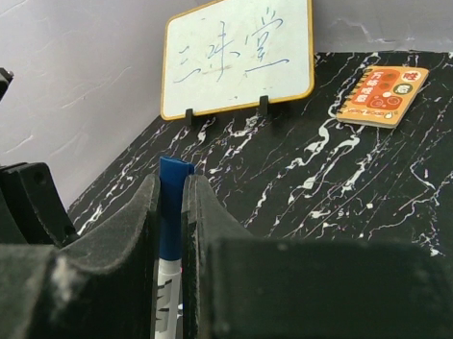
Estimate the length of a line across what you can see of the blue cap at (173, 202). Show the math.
True size ≈ 4.1 cm
Edges: (170, 260), (177, 159)
Size in pixels = √((177 - 170)² + (260 - 159)²) = 101 px
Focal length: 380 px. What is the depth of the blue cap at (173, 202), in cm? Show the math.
Distance = focal length × true size / size in pixels = 380 × 4.1 / 101 = 15.4 cm
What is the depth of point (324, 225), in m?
0.40
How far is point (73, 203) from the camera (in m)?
0.72
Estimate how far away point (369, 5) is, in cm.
55.1
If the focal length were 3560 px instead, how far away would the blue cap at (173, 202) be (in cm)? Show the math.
Distance = focal length × true size / size in pixels = 3560 × 4.1 / 101 = 144.5 cm
